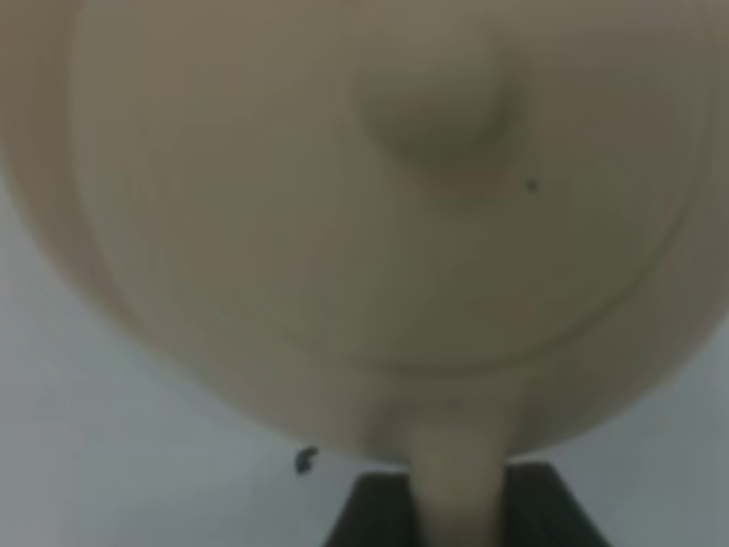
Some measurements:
### Judging from the image, how far is the surface at 289,456 from the surface at 2,386?
About 5.1 cm.

### How far away does the surface at 2,386 sit from the point where this was shot?
About 17.8 cm.

### Is the surface at 694,530 nearer than 34 cm to the camera or not? (yes/no)
Yes.

### What's the range from the camera to the surface at 29,408?
About 17.9 cm.

